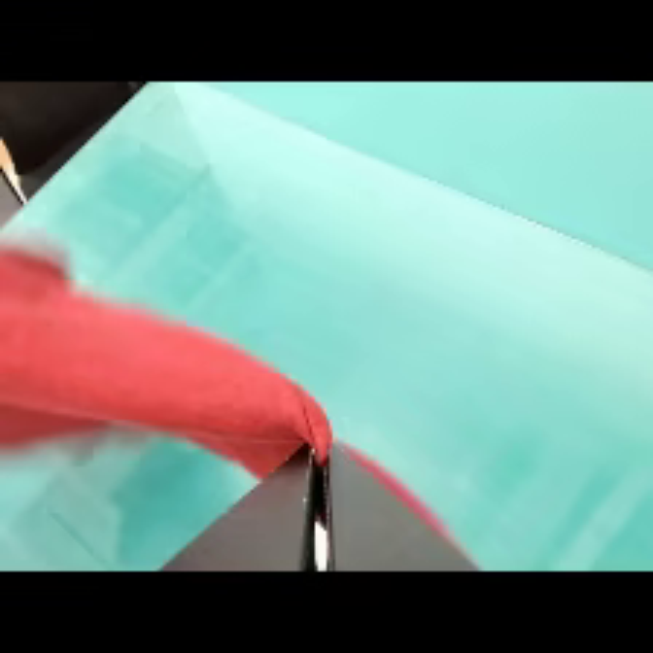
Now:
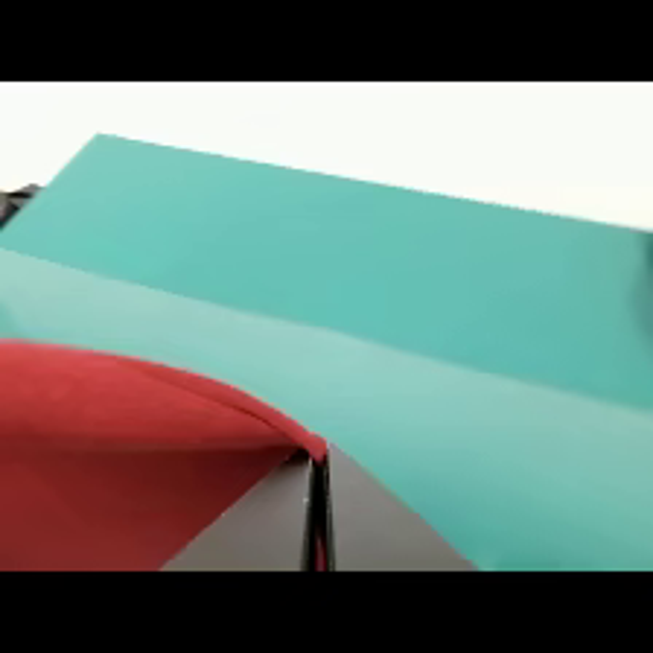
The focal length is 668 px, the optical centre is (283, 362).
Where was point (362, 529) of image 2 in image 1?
on the gripper
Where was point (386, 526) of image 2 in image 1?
on the gripper
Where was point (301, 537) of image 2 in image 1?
on the gripper
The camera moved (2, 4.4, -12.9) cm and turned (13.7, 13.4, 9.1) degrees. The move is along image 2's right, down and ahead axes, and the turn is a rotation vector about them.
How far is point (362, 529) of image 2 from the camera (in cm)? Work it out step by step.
Match in image 1: it moves with the camera, so can't triangulate
Depth by eye ≈ 12.2 cm
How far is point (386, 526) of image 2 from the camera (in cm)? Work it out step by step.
Match in image 1: it moves with the camera, so can't triangulate
Depth by eye ≈ 12.1 cm
